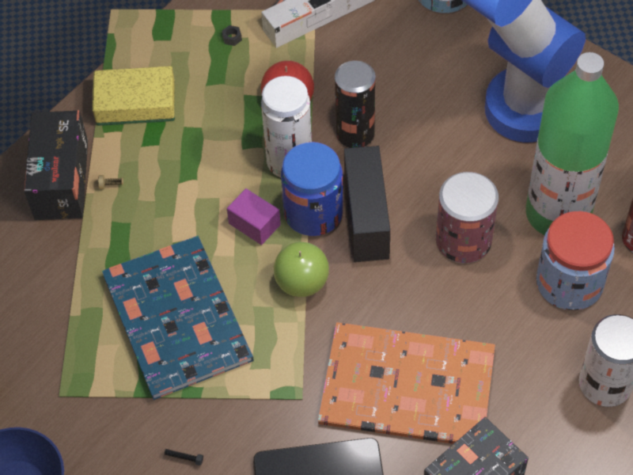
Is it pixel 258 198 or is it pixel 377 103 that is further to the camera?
pixel 377 103

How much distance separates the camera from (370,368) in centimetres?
176.7

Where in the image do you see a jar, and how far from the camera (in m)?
[575, 260], 1.726 m

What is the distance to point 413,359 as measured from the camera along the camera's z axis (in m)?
1.77

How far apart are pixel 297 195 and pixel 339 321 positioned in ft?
0.55

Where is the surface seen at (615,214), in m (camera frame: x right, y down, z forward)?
(0.397, -0.031, 1.891)

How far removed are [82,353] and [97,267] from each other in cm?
12.7

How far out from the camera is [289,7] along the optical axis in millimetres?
2038

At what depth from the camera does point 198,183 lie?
1932 millimetres

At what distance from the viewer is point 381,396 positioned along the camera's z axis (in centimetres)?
174.7

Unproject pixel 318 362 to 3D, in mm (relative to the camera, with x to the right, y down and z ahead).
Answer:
(2, 156, 1785)

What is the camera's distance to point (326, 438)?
1729 mm

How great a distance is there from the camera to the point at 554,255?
1.74m

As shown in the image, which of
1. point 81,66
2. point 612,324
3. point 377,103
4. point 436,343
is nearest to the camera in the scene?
point 612,324

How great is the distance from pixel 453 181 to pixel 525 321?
0.20 m

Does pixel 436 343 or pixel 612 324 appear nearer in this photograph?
pixel 612 324

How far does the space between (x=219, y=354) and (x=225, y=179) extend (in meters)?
0.28

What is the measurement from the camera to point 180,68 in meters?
2.04
